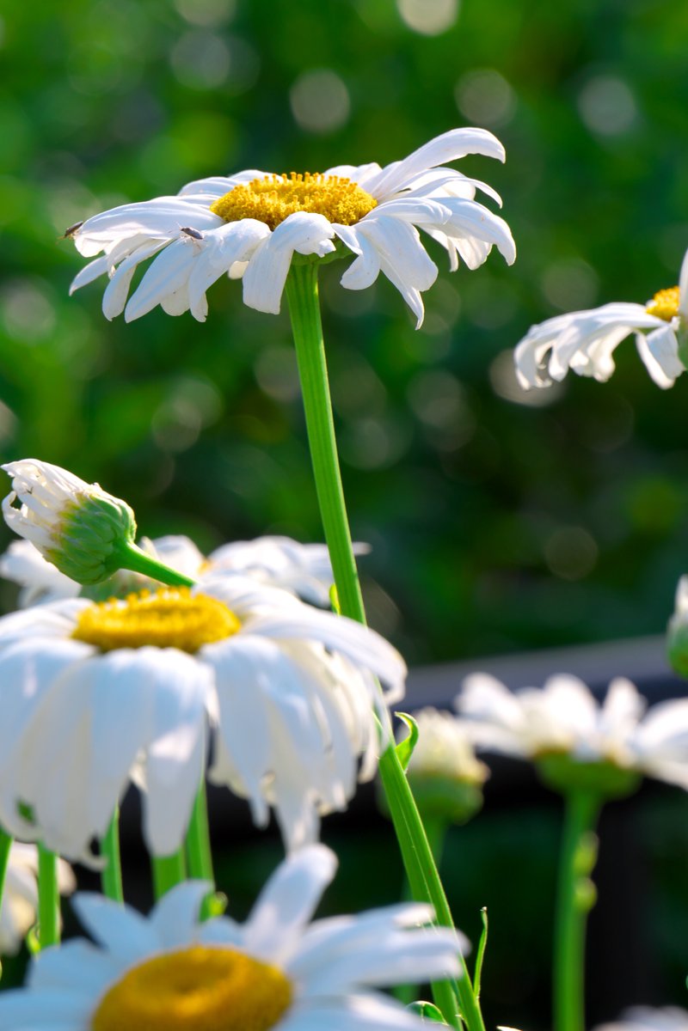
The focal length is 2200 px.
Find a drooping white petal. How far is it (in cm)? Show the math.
Position in the image: (434, 158)
Endpoints: (365, 186), (495, 136)
Size in pixels = √((495 - 365)² + (186 - 136)²) = 139 px
Real size ≈ 2.4 cm
Distance from the camera = focal length × real size / size in pixels = 2200 × 2.4 / 139 = 38.0 cm
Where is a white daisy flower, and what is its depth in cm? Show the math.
Position in the image: (296, 225)
Endpoints: (76, 277), (497, 200)
Size in pixels = √((497 - 76)² + (277 - 200)²) = 428 px
Real size ≈ 7.0 cm
Distance from the camera = focal length × real size / size in pixels = 2200 × 7.0 / 428 = 36.0 cm
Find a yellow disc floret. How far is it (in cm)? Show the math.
Position in the image: (156, 620)
Endpoints: (76, 627), (236, 619)
Size in pixels = √((236 - 76)² + (627 - 619)²) = 160 px
Real size ≈ 2.3 cm
Distance from the camera = focal length × real size / size in pixels = 2200 × 2.3 / 160 = 31.6 cm
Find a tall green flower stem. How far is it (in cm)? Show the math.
Position in the image: (47, 898)
Endpoints: (43, 845), (46, 948)
Size in pixels = √((46 - 43)² + (948 - 845)²) = 103 px
Real size ≈ 1.7 cm
Distance from the camera = focal length × real size / size in pixels = 2200 × 1.7 / 103 = 36.3 cm
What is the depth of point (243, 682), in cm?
29.9
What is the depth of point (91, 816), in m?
0.286
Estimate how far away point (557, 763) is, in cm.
53.3
